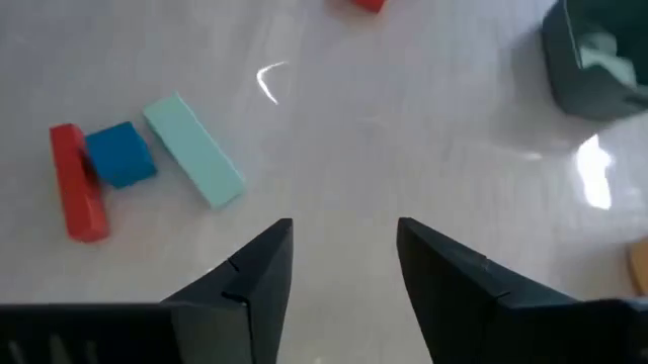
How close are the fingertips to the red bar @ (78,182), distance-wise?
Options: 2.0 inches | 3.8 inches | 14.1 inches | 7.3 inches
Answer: 7.3 inches
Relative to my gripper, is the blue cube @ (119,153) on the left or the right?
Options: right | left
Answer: left
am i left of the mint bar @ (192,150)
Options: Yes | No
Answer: No
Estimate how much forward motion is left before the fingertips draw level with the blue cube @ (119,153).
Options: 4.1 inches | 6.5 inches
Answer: 4.1 inches
